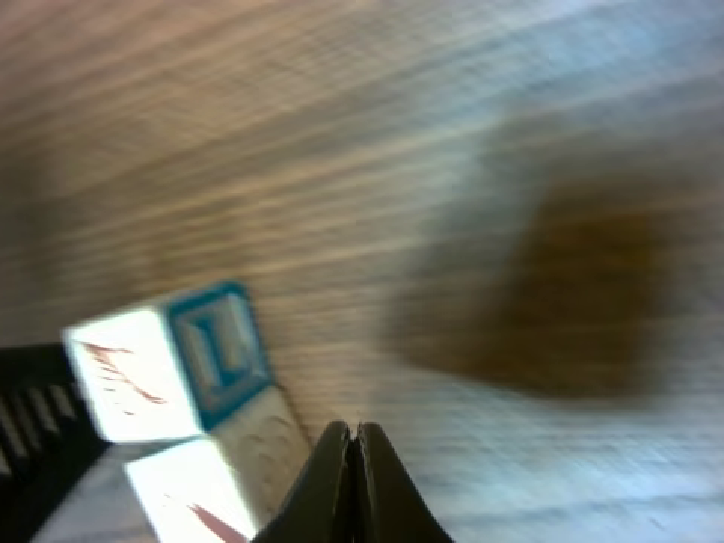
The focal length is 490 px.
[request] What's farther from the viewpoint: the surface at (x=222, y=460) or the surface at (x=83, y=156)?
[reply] Of the two, the surface at (x=222, y=460) and the surface at (x=83, y=156), the farther is the surface at (x=83, y=156).
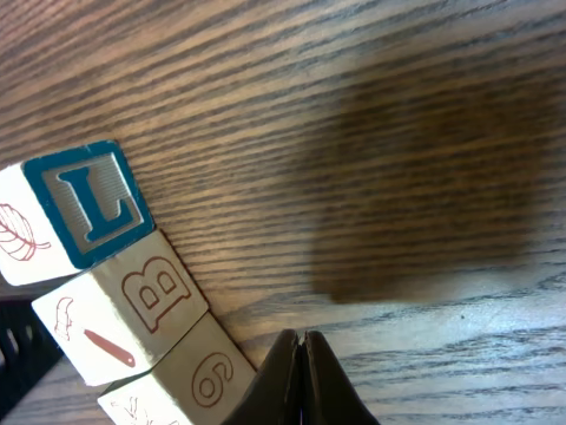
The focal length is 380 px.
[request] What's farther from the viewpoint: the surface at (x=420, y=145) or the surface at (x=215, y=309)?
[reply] Of the two, the surface at (x=420, y=145) and the surface at (x=215, y=309), the farther is the surface at (x=215, y=309).
